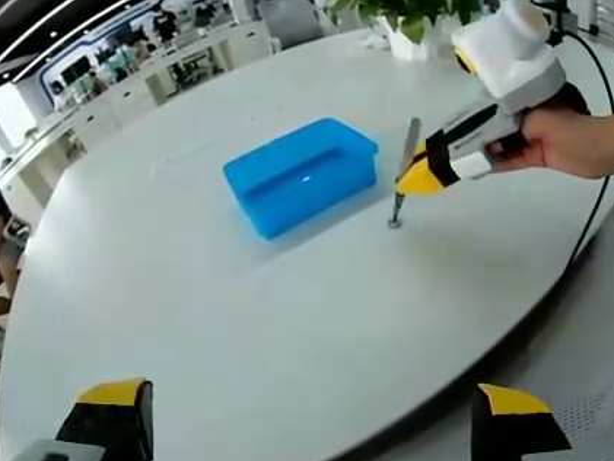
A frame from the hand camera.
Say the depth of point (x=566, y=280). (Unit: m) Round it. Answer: It's roughly 0.22 m from the lens.
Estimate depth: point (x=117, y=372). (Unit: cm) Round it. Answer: Its depth is about 28 cm.
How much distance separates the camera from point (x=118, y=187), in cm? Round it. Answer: Looks like 60 cm.
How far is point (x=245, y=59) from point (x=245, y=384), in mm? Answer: The distance is about 2778 mm.
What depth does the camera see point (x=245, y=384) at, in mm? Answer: Close to 244 mm.
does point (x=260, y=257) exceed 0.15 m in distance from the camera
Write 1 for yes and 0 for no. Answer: 1
